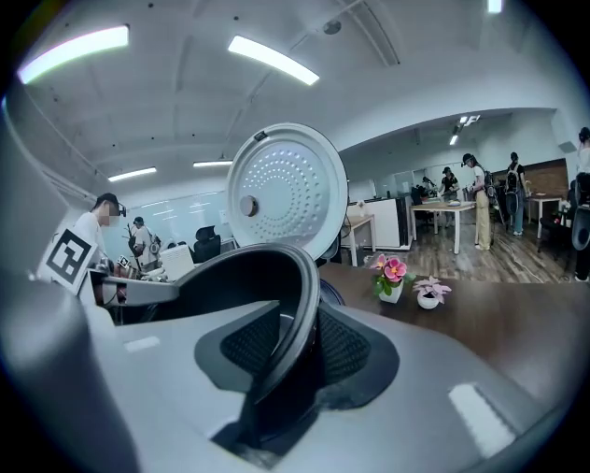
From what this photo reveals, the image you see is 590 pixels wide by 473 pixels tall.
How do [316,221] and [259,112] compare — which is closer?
[316,221]

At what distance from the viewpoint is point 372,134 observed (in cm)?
197.9

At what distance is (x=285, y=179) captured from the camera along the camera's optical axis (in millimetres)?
236

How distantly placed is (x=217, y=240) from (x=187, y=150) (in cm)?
359.8

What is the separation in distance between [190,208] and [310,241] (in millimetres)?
5230

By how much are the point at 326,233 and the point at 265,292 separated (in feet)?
0.391

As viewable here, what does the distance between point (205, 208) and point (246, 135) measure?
272.3 cm

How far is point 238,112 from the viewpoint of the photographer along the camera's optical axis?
2507 millimetres

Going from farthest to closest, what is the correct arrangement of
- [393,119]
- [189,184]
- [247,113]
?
[189,184] → [247,113] → [393,119]

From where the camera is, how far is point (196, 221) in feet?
13.606

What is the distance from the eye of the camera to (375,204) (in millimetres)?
2305

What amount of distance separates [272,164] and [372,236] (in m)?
2.698

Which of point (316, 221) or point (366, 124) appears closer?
point (316, 221)

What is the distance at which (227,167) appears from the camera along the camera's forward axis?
462.9 cm

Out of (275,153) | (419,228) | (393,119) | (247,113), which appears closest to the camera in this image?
(275,153)

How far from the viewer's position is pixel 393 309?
32.4 centimetres

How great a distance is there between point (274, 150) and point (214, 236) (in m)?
1.973

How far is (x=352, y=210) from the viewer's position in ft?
8.194

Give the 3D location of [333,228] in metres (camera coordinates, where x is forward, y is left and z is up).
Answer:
(0.199, -0.056, 0.011)

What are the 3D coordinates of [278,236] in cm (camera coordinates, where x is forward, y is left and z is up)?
(26.3, 3.1, 0.1)

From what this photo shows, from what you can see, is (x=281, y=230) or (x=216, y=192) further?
(x=216, y=192)

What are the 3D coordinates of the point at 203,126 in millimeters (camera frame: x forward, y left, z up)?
(2609, 2282, 2701)

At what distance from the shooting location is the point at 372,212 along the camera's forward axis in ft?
7.853
